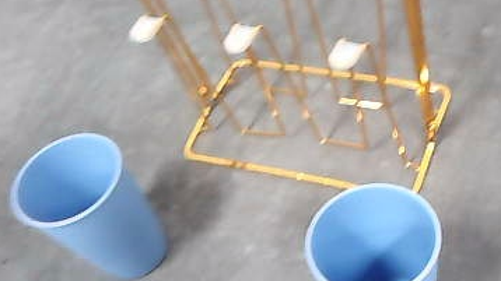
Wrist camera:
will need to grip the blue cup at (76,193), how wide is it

Maybe 3.0 inches.

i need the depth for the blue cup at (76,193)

Around 20.2 inches.

